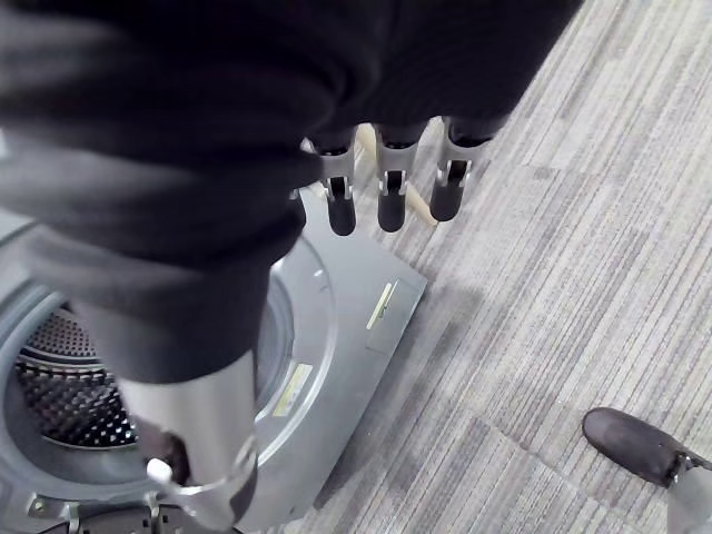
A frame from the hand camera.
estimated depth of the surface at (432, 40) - 2.6 inches
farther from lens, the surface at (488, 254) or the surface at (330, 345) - the surface at (488, 254)
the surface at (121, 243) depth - 2.1 inches
